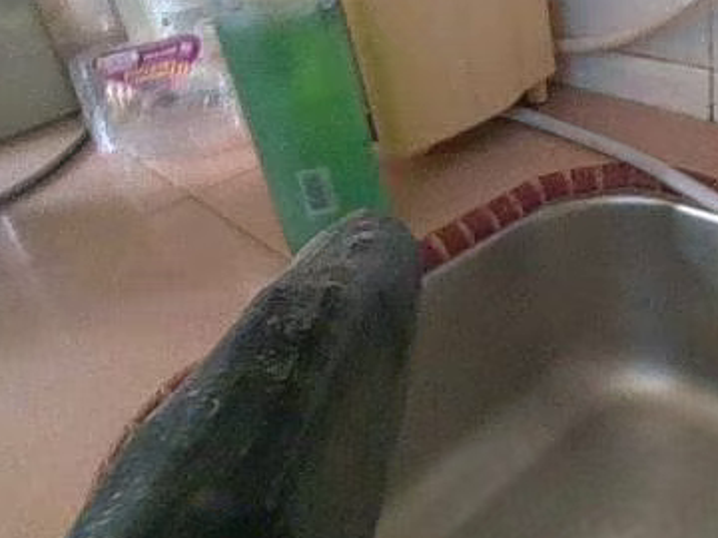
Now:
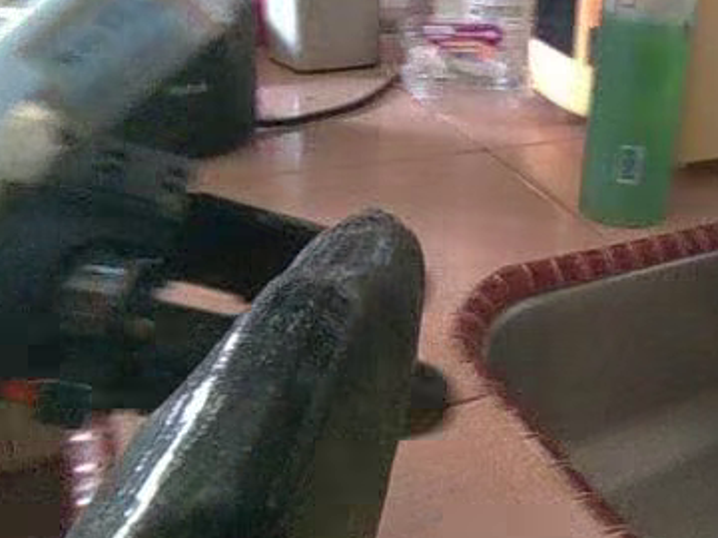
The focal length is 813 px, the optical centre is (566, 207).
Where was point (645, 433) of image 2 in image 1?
[446, 474]
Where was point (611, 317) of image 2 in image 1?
hidden
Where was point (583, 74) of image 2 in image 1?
hidden
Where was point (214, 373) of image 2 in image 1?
on the gripper
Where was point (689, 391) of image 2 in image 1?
[487, 409]
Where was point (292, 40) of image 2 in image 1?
out of view
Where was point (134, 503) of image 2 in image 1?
on the gripper
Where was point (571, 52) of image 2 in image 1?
hidden
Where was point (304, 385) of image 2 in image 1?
on the gripper
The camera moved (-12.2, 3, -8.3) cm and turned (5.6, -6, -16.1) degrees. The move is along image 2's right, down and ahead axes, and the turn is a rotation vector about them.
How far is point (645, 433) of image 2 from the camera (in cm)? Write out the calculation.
Match in image 1: (446, 474)
Lens distortion: small
Without the rotation = (446, 474) rotated by (-5.6, 6, 16.1) degrees = (447, 526)
Parallax in x = 447 - 645 = -198 px
Pixels from centre = 447 - 566 = -119 px
Depth = (focal length * move right - pixels from centre * move ahead) / parallax = (813 * (-12.2) - (-119) * (-8.3)) / (-198) = (-9918.6 - 987.7) / (-198) = -10906.3 / (-198) = 55.1 cm
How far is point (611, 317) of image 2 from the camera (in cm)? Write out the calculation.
Match in image 1: hidden, so can't triangulate
Estimated depth: about 49.9 cm
